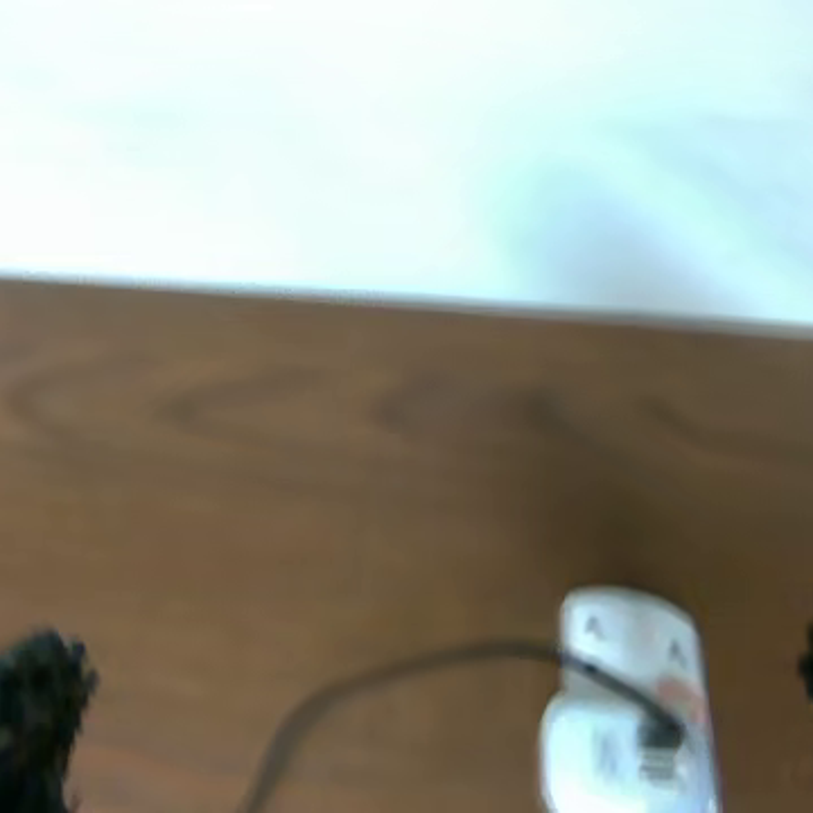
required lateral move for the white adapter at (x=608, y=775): right
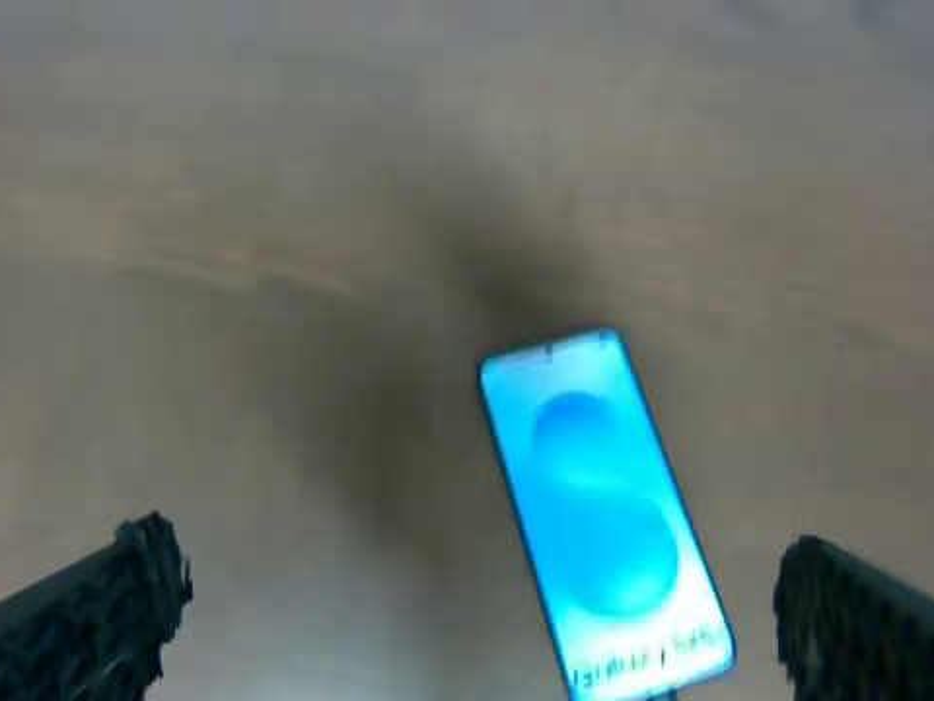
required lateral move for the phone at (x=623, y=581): right
